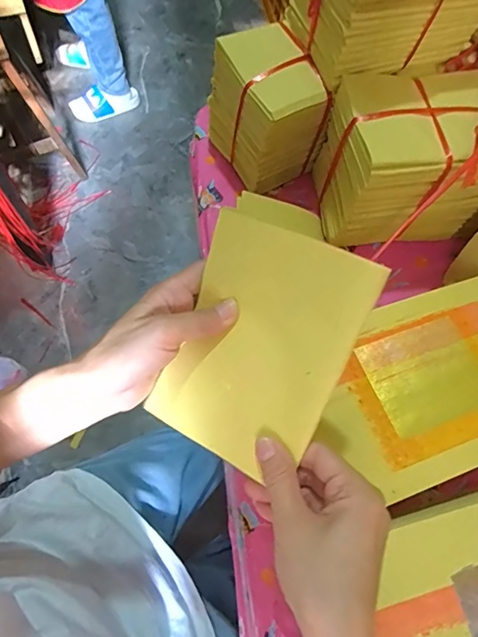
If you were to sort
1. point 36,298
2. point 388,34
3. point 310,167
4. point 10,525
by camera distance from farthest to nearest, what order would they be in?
point 36,298
point 310,167
point 10,525
point 388,34

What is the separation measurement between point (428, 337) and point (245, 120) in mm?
309

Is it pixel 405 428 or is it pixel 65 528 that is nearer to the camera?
pixel 405 428

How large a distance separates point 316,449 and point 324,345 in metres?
0.068

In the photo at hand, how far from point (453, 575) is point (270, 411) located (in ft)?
0.626

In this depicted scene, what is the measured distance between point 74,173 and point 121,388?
1.382 meters

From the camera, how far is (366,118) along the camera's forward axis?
1.487ft

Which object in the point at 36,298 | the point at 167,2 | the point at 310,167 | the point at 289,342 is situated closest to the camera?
the point at 289,342

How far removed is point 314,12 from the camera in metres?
0.467

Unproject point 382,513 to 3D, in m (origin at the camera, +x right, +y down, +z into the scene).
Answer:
(0.083, 0.113, 0.266)

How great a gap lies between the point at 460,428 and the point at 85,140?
1.575m

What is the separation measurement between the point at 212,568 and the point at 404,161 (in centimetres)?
53.6

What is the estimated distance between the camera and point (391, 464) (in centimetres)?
39.2

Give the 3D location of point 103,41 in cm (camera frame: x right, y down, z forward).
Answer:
(-40.8, -83.6, 138.2)

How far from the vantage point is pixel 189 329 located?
1.010 feet

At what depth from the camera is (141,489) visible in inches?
23.92

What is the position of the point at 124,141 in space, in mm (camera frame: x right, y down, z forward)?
(-390, -604, 1567)

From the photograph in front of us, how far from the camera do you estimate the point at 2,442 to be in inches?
12.29

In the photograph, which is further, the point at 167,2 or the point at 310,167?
the point at 167,2

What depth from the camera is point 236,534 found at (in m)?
0.462

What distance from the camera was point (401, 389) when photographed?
42.2cm

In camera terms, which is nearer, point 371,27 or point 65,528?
point 371,27

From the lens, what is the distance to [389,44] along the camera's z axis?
1.519 feet
